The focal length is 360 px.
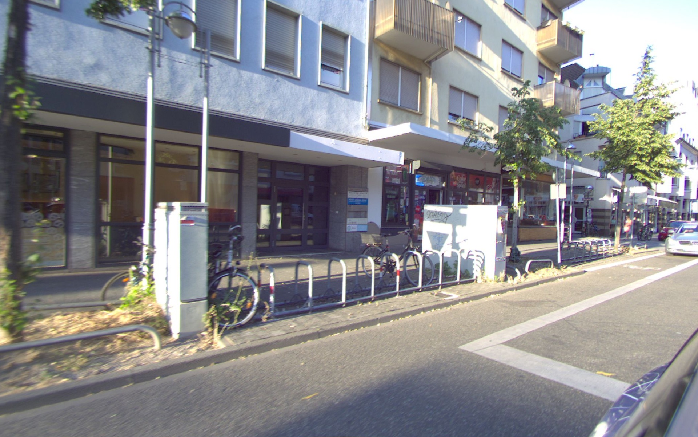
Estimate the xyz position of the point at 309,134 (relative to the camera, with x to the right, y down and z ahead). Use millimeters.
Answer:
(-840, -1872, 8829)

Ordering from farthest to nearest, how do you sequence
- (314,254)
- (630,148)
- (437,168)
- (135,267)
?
(630,148) → (437,168) → (314,254) → (135,267)

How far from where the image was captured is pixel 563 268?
10121mm

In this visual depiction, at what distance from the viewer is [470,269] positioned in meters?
8.36

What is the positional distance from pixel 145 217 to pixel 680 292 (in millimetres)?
14321

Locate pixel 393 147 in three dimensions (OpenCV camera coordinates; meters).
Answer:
(1.74, -2.29, 12.83)

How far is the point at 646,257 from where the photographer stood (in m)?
13.3

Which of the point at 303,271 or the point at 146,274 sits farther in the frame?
the point at 303,271

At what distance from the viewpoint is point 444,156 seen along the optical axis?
577 inches

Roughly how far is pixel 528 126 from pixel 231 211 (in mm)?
8211

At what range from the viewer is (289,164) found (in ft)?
41.1

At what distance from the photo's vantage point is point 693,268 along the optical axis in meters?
10.6

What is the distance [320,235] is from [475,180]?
25.3 ft

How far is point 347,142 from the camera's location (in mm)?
9544

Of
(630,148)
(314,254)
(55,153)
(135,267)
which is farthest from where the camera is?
(630,148)

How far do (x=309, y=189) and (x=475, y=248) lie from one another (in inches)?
297

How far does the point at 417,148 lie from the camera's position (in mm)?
13642

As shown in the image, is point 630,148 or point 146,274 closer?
point 146,274

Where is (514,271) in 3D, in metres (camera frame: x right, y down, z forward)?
(4.21, 1.36, 8.89)

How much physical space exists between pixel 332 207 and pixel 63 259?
7294 mm

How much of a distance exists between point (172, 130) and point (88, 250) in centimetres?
297

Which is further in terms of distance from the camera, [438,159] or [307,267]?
[438,159]

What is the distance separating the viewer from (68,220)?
7178mm
